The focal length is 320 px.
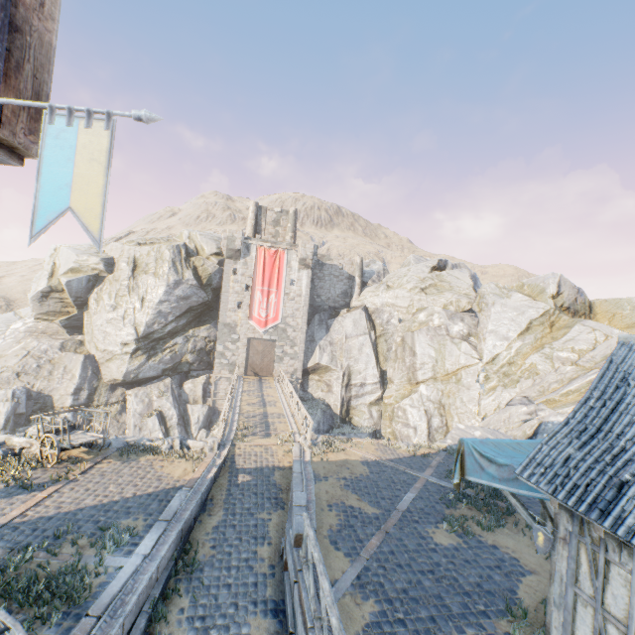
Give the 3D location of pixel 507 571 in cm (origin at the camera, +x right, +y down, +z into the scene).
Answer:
(504, 676, 843)

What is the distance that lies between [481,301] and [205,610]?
102ft

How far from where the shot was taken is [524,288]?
2978 centimetres

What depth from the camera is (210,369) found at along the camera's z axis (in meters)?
34.8

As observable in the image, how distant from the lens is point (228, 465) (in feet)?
44.2

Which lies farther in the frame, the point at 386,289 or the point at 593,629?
the point at 386,289

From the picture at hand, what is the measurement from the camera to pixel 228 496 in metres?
11.7

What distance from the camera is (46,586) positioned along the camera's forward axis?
671cm

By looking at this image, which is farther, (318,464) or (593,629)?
(318,464)

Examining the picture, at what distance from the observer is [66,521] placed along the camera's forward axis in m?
8.77

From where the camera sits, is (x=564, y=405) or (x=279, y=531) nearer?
(x=279, y=531)

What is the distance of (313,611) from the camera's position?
6496 millimetres

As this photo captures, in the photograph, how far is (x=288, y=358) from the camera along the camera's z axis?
1329 inches

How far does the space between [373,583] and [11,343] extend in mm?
38737

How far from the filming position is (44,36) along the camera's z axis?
2006 millimetres

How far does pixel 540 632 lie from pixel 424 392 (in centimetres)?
2198

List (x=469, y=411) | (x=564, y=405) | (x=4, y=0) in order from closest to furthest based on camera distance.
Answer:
(x=4, y=0), (x=564, y=405), (x=469, y=411)

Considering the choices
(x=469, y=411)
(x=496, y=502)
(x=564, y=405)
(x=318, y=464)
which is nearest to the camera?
(x=496, y=502)

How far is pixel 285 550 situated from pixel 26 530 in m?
6.80

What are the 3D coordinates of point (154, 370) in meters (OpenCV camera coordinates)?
(-15.86, 5.16, 30.86)

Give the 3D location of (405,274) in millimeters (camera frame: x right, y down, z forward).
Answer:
(10570, -5195, 38219)

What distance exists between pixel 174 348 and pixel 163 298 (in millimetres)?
5124

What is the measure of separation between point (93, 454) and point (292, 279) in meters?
24.1
